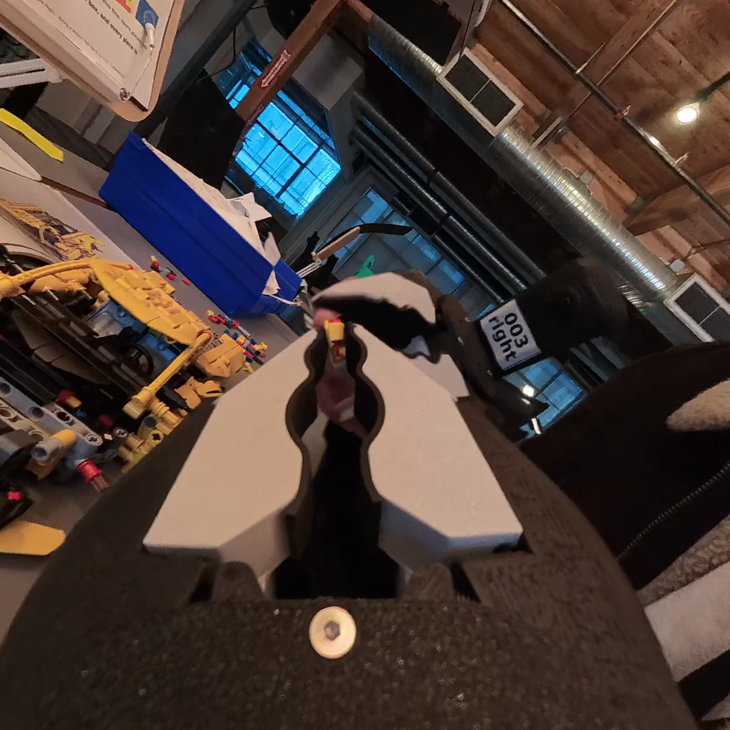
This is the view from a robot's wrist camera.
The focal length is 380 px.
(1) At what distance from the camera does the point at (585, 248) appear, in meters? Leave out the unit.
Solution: 3.682
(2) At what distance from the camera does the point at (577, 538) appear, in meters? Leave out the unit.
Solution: 0.068
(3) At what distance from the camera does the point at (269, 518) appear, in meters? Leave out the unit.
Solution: 0.067
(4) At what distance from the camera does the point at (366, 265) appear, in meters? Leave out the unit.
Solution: 1.629
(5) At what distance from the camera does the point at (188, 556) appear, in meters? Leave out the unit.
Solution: 0.061
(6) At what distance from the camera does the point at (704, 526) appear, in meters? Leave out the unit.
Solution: 0.254
